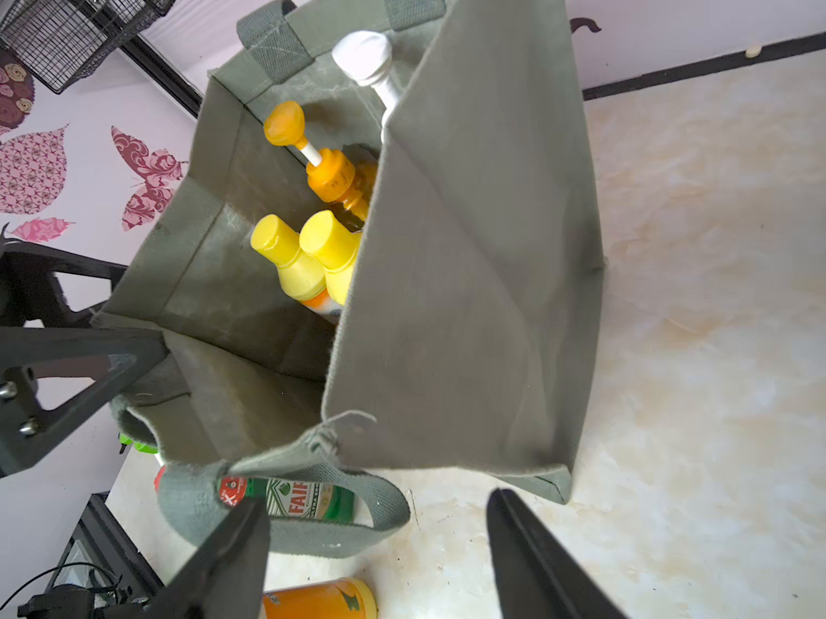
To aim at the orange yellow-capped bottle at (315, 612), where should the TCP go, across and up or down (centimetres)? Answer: The move is 5.0 cm to the left and 23.8 cm down.
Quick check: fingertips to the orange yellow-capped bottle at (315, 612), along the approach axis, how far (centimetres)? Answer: About 9.2 cm along the axis.
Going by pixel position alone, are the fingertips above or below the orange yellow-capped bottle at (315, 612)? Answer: The fingertips appear above the orange yellow-capped bottle at (315, 612) in the picture.
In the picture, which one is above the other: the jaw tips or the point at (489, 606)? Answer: In the picture, the jaw tips are above the point at (489, 606).
